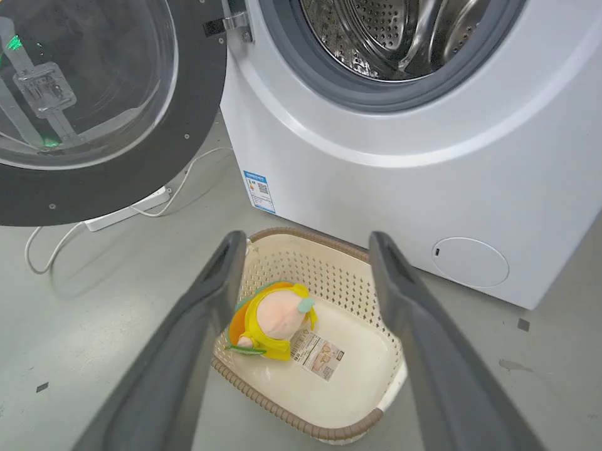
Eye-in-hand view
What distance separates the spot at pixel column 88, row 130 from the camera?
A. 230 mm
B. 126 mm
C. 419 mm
C
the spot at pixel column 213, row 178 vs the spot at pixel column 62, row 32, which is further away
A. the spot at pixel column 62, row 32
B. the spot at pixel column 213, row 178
B
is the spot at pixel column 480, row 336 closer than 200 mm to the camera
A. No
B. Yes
A
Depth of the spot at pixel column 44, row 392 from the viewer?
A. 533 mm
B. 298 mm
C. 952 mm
A
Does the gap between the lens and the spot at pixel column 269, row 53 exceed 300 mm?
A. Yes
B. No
A
